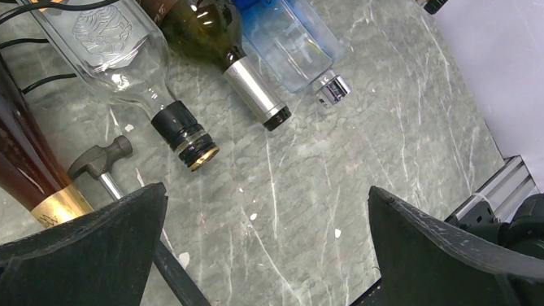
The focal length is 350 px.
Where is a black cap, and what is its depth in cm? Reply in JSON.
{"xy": [280, 117], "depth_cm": 32.0}
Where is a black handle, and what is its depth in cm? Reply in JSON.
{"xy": [181, 284], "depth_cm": 28.7}
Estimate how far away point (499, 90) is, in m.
0.661
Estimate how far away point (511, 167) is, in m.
0.644
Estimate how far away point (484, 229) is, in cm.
47.3
